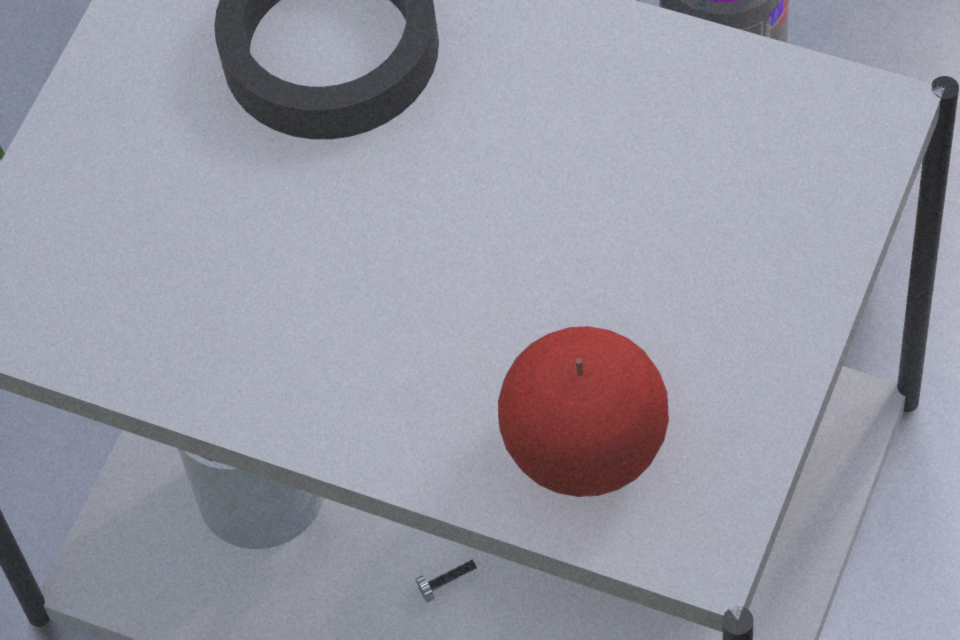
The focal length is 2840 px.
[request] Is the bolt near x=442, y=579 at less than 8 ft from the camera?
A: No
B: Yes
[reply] B
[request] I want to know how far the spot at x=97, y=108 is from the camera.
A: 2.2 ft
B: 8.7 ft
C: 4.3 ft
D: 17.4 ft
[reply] C
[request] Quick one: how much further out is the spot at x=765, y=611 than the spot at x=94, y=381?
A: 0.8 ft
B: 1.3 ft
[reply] A
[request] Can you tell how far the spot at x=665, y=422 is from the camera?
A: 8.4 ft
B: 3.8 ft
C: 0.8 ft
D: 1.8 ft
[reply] B
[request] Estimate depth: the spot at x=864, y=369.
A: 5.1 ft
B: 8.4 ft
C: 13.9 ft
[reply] A
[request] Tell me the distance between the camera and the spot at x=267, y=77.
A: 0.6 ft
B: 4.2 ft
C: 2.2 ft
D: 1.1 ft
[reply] B
